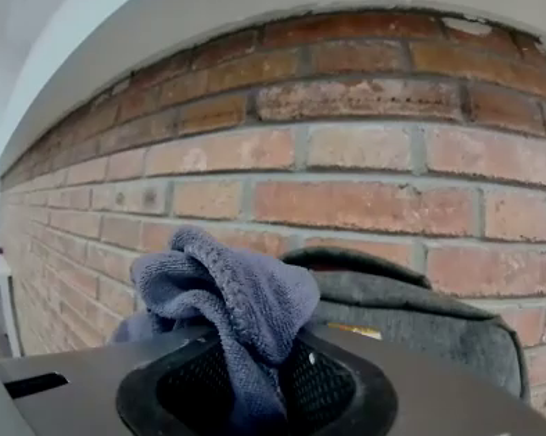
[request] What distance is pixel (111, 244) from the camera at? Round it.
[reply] I'd estimate 31 centimetres.
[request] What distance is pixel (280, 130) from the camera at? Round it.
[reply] It's 23 centimetres away.
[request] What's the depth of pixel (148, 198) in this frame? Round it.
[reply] Looks like 28 centimetres.
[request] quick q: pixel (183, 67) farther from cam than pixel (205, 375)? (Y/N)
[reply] Y
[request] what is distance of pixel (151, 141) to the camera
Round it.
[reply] Close to 29 centimetres.
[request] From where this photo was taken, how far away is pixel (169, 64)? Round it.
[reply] Maybe 29 centimetres.
